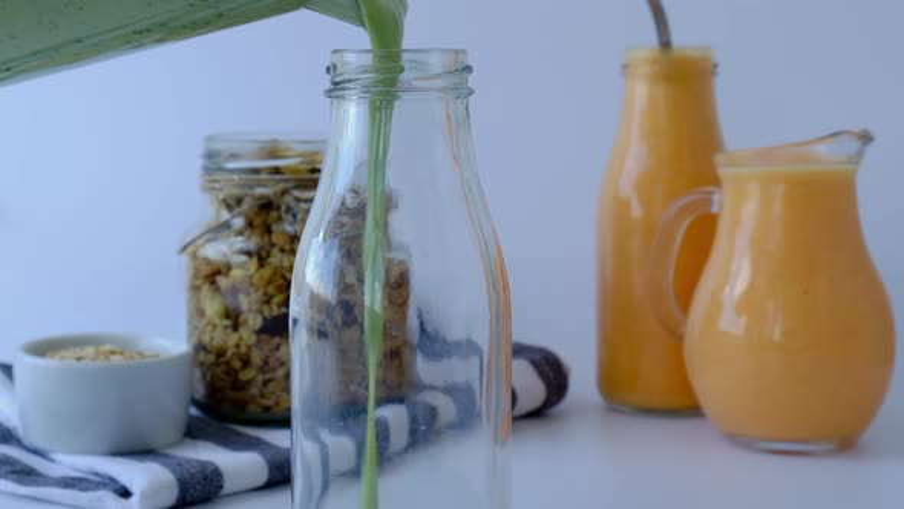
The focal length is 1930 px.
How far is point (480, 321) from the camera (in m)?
0.79
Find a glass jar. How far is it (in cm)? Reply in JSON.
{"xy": [247, 273], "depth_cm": 97.4}
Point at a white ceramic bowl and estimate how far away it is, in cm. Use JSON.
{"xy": [103, 396], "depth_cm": 92.0}
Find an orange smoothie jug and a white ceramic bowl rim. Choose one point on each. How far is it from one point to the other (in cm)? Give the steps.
Orange smoothie jug: pixel (635, 216), depth: about 103.7 cm
White ceramic bowl rim: pixel (101, 339), depth: about 100.3 cm
Offset in the image plane: about 28.8 cm
Depth offset = 103.7 - 100.3 = 3.4 cm
Total distance = sqrt(offset in the image plane^2 + depth offset^2) = sqrt(28.8^2 + 3.4^2) = 29.0 cm
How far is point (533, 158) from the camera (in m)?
1.25
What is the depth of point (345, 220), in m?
0.78
